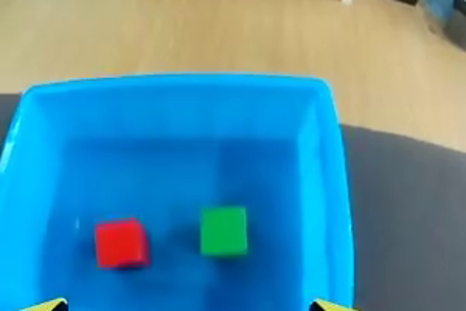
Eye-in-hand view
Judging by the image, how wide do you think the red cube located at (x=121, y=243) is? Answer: approximately 3.7 centimeters
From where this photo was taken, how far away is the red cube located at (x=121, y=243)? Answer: approximately 21.8 centimeters
